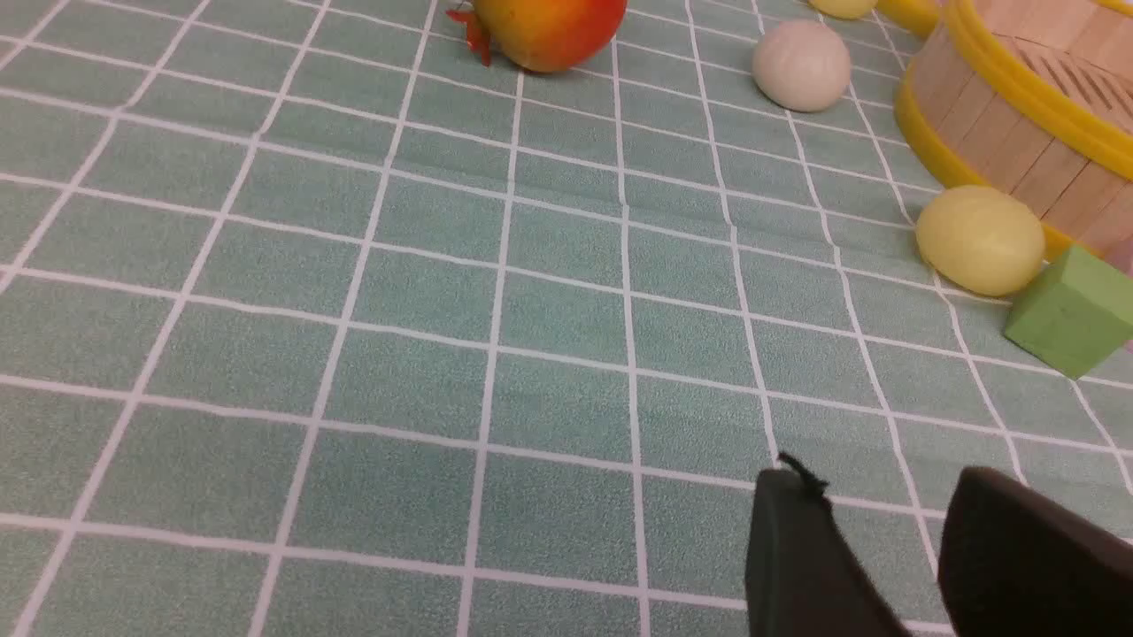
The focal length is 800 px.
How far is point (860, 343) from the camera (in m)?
0.306
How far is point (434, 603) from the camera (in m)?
0.196
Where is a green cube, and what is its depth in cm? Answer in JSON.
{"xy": [1075, 310], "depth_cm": 31.1}
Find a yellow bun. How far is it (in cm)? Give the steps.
Pixel: (979, 239)
Edges: (956, 284), (1006, 193)
Apparent span = √((1006 − 956)² + (284 − 193)²) = 104 px
Real span ≈ 4.4 cm
Depth = focal length × real span / apparent span = 800 × 4.4 / 104 = 33.8 cm
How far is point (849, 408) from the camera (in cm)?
28.1
